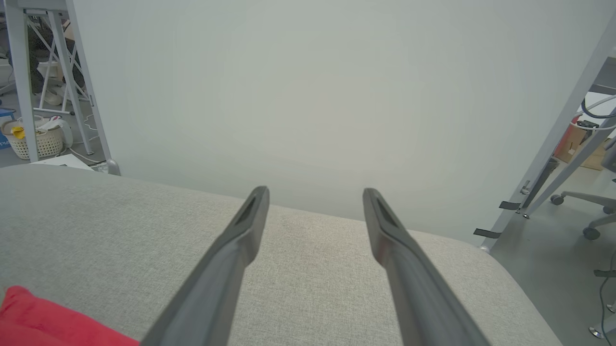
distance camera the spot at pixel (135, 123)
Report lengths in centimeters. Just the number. 60.0
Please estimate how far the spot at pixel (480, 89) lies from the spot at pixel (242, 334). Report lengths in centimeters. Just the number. 55.8
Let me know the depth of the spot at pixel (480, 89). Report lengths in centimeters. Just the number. 45.0
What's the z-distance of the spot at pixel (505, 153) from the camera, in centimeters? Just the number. 49.6
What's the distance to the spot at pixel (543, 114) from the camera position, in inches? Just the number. 17.7
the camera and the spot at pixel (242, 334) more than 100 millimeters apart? Yes
